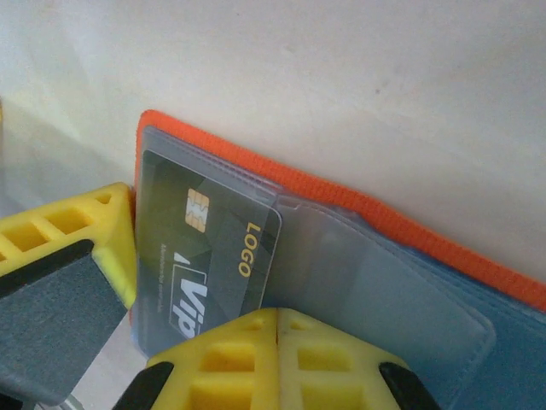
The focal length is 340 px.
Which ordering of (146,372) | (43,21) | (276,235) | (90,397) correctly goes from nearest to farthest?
1. (146,372)
2. (276,235)
3. (43,21)
4. (90,397)

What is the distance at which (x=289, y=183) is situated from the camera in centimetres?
8.7

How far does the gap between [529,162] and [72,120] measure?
146 mm

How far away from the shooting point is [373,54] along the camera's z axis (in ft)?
0.23

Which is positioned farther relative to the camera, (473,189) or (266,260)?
(266,260)

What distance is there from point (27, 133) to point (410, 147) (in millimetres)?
164

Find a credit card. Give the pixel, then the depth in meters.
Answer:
[209, 248], 0.103 meters

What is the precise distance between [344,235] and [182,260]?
5.7cm

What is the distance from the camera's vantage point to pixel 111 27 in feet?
0.35

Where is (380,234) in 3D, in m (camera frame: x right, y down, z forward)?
(0.025, 0.007, 0.077)

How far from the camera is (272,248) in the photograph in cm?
9.1

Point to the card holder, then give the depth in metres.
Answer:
(385,291), 0.078 metres

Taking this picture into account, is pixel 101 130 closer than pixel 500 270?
No

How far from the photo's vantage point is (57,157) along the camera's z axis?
14.4 centimetres

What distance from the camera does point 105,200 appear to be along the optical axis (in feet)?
0.37

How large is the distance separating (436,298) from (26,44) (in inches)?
6.65

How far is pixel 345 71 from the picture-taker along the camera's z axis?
7.3cm

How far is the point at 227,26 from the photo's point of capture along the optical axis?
8.5 centimetres

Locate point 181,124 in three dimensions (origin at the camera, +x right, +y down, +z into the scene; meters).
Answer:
(-0.027, -0.024, 0.101)
